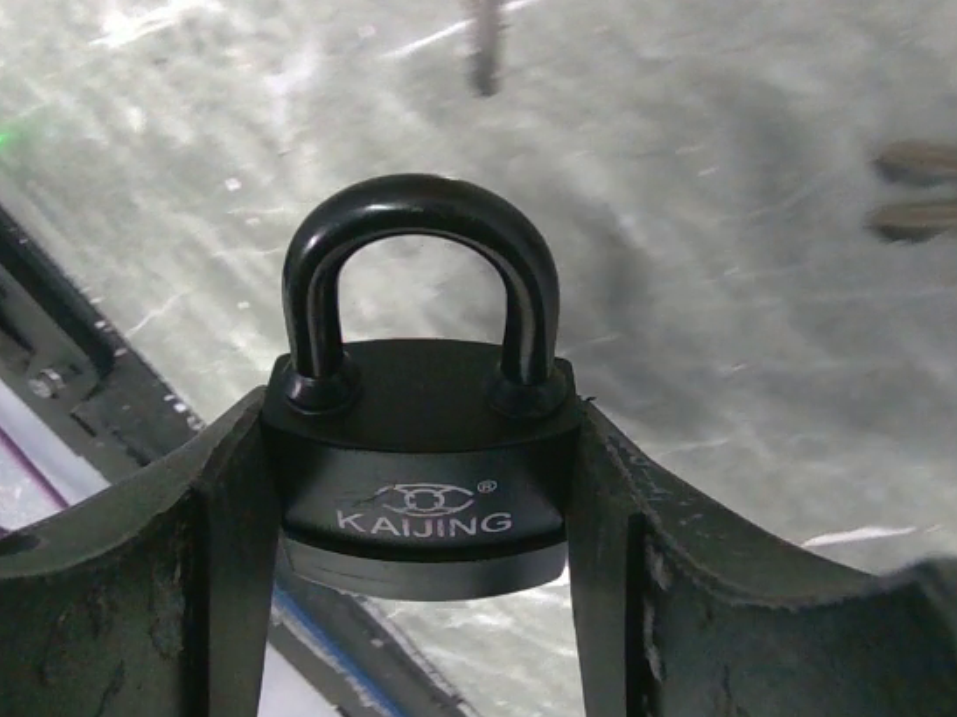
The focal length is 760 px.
gripper aperture needed for the black padlock?
0.055 meters
Depth to the black padlock, please.
0.125 meters
